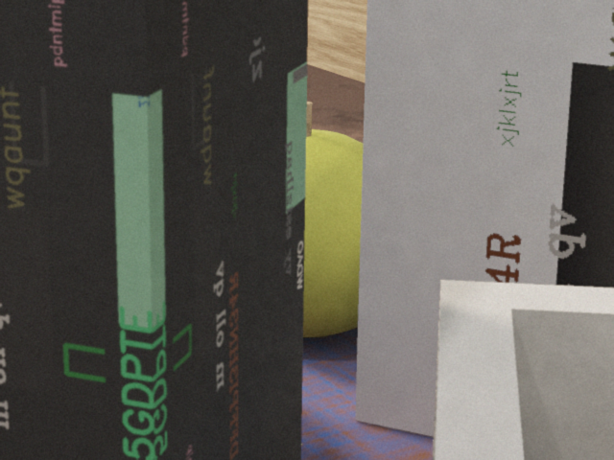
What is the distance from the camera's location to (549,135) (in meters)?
0.363

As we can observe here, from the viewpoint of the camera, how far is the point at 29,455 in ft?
0.841

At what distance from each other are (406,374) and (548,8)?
0.345 feet

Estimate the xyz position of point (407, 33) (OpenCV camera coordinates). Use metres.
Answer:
(0.025, -0.048, 0.370)

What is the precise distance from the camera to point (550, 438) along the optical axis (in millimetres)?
298

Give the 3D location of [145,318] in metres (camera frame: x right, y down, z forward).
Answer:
(-0.026, 0.014, 0.240)

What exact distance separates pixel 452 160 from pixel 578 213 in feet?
0.111

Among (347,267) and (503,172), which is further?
(347,267)

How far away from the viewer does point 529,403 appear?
29.6 centimetres

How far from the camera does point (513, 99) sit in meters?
0.363

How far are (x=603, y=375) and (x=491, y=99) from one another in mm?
95

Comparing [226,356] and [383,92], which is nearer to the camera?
[226,356]

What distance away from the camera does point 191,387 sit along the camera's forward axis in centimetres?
25.9

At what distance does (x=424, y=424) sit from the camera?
1.314 ft

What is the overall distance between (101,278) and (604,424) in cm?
11.1

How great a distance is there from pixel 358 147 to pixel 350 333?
0.194ft

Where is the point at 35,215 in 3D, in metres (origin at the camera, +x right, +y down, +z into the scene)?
(-0.043, -0.002, 0.241)

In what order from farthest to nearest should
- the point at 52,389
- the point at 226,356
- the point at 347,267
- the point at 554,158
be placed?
the point at 347,267
the point at 554,158
the point at 226,356
the point at 52,389

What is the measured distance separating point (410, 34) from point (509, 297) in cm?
9.7

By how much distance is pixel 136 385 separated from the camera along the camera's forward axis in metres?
0.244

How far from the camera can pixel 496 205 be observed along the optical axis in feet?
1.226

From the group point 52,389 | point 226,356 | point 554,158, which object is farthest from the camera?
point 554,158
